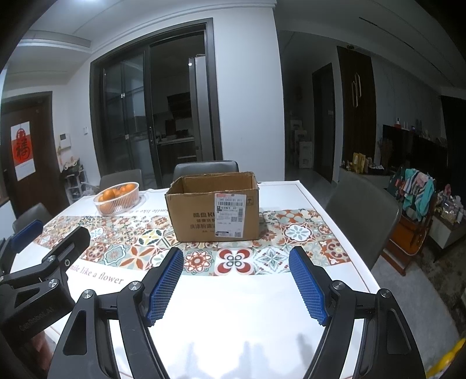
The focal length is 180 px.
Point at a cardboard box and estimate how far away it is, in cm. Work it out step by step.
Location: (199, 213)
Edge pixels: (167, 209), (258, 205)
Span in the image = √((258 - 167)² + (209 - 205)²) = 91 px
Physical span ≈ 22.8 cm
Depth = focal length × physical span / span in the image = 180 × 22.8 / 91 = 45.1 cm
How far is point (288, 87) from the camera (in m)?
3.242
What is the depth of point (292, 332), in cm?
23.1
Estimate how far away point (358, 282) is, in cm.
29.3
